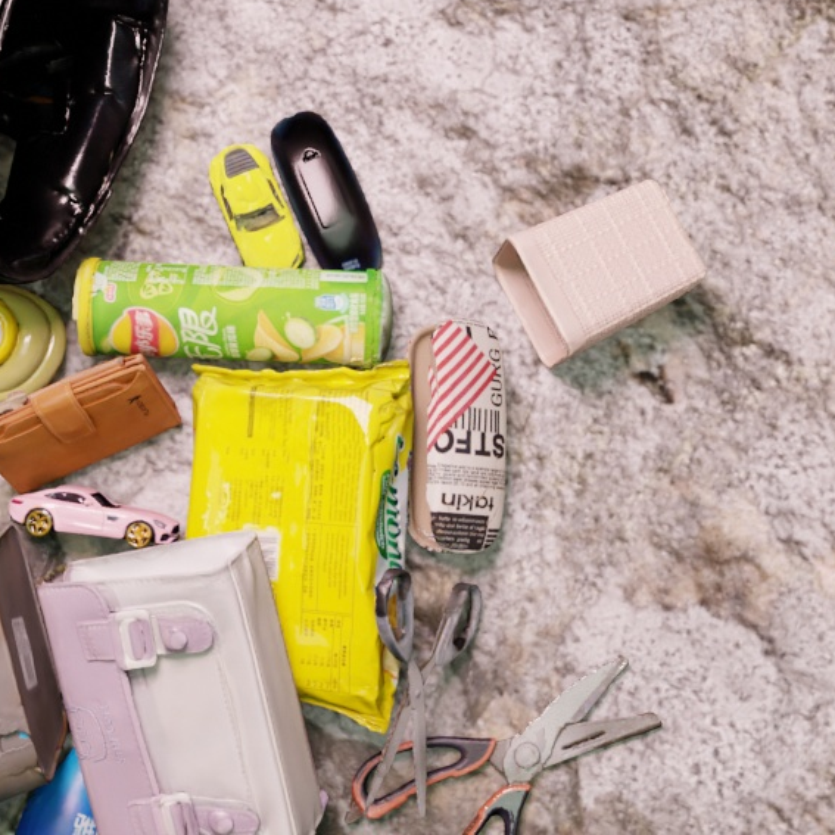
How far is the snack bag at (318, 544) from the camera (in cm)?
92.1
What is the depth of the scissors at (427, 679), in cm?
89.7
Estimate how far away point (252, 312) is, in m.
0.922
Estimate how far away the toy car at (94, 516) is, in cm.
95.3
